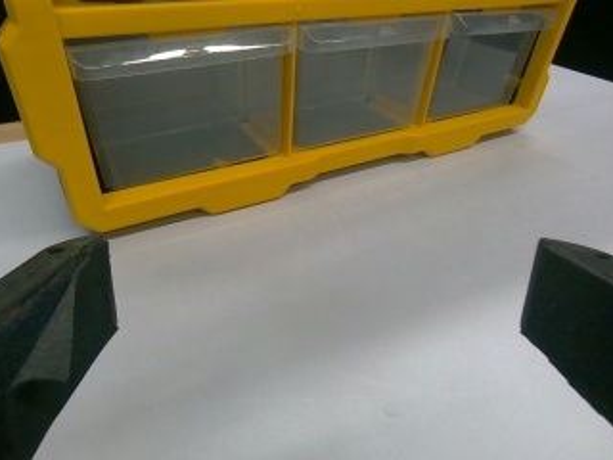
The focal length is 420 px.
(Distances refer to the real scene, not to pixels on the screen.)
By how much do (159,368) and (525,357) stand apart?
0.161m

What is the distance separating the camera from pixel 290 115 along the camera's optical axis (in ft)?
0.862

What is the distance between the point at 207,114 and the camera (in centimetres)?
23.7

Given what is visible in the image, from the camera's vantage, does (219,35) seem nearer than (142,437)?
No

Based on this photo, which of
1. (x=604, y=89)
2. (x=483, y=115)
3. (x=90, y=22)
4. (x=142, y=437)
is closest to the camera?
(x=142, y=437)

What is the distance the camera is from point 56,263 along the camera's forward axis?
73 mm

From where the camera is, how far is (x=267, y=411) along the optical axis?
0.160m

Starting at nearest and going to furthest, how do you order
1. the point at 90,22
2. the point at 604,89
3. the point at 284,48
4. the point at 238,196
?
the point at 90,22
the point at 284,48
the point at 238,196
the point at 604,89

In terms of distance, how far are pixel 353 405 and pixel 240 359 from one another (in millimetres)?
51

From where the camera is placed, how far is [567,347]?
0.278 ft

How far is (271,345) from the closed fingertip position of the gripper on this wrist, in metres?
0.086

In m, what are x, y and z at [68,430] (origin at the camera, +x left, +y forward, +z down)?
(0.088, 0.146, 0.074)

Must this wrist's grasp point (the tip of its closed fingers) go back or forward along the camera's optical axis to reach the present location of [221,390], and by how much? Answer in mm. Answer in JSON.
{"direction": "forward", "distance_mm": 52}

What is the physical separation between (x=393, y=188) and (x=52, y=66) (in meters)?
0.224

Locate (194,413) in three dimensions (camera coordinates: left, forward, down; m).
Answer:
(0.043, 0.157, 0.071)

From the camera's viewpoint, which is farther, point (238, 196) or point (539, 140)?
point (539, 140)

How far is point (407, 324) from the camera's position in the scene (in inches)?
7.99

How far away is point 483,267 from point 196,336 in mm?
163

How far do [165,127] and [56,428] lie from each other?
0.155 metres

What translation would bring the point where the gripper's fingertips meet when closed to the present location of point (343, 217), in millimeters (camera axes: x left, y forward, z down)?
(-22, 159, -16)

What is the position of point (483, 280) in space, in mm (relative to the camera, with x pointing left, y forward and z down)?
(-96, 233, 28)

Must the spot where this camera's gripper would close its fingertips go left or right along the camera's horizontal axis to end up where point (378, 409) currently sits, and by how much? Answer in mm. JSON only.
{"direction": "right", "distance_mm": 27}

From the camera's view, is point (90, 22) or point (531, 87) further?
point (531, 87)

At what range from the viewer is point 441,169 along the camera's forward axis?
1.110ft

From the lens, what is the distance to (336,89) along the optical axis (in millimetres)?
277

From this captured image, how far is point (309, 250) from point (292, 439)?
0.112 m

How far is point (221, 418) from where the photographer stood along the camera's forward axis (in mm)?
156
